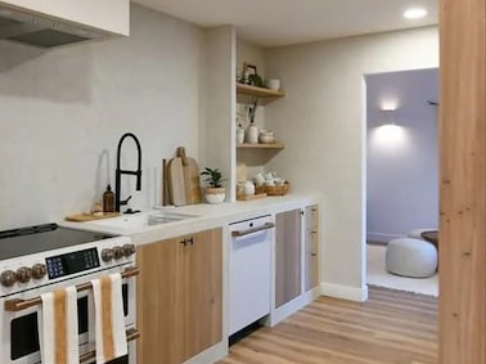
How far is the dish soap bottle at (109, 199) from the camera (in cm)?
309.2
